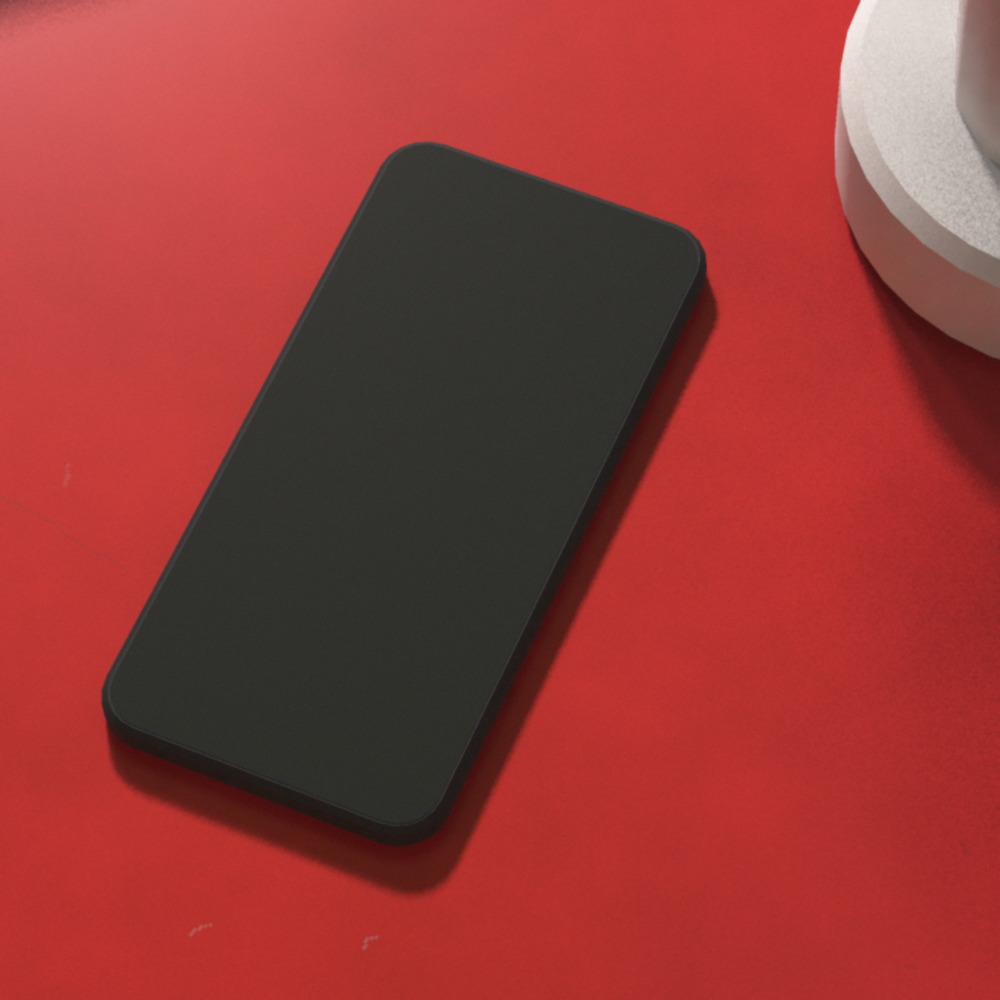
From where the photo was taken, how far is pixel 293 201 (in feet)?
3.060

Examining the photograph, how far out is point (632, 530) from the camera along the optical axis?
2.915ft

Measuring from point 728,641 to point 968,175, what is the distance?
0.372ft

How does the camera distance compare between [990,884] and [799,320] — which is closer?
[990,884]

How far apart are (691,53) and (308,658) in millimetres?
180

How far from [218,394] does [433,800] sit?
4.48 inches

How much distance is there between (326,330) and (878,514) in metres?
0.126

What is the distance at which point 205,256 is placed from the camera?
3.038 feet

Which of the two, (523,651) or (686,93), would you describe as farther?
(686,93)

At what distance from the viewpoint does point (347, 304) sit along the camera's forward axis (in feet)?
2.982

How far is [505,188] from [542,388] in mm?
53

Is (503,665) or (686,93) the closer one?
(503,665)

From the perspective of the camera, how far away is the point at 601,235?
91.6cm

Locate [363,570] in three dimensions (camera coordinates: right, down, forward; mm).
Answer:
(-29, 15, 876)

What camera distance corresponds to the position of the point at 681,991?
0.835 meters

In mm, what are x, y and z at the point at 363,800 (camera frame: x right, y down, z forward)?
(-28, 61, 849)

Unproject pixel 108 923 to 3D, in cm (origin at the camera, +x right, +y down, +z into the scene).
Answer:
(-8.0, 8.6, 84.5)

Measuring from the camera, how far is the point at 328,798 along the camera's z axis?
84.9cm

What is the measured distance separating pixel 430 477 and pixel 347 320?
1.73 inches

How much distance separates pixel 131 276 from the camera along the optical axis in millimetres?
924

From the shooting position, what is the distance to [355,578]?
0.875 m
